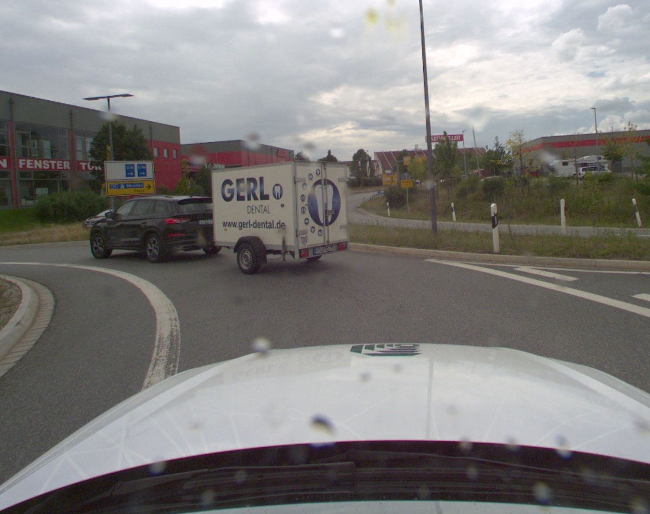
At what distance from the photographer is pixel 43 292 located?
818 centimetres

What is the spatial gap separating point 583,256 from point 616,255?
0.53m

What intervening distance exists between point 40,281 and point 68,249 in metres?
8.51

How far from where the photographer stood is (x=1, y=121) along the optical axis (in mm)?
41671

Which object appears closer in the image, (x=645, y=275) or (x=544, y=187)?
(x=645, y=275)

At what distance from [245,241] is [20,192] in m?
50.0

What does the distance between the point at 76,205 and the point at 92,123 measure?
1715 centimetres

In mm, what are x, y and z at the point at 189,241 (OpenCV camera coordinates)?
(-3050, -423, 10401)

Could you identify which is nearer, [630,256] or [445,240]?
[630,256]

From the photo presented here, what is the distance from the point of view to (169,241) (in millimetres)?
10471

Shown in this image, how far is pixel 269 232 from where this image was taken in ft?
27.4

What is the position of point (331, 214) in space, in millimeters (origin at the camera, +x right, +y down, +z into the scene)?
(161, -802, 8034)

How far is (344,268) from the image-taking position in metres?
8.31

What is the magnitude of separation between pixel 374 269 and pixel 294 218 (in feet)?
5.76

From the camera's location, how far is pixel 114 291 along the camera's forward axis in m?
7.80

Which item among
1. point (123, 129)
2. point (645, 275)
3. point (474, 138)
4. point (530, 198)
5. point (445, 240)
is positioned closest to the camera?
point (645, 275)

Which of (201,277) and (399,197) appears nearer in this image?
(201,277)

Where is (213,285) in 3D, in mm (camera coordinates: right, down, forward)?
(-1818, 417, 7674)

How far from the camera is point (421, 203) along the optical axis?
38222mm

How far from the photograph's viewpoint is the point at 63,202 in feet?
126

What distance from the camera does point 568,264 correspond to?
7110 millimetres

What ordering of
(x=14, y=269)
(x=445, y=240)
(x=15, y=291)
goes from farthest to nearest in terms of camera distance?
(x=14, y=269) > (x=445, y=240) > (x=15, y=291)

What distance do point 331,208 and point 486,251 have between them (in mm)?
3318
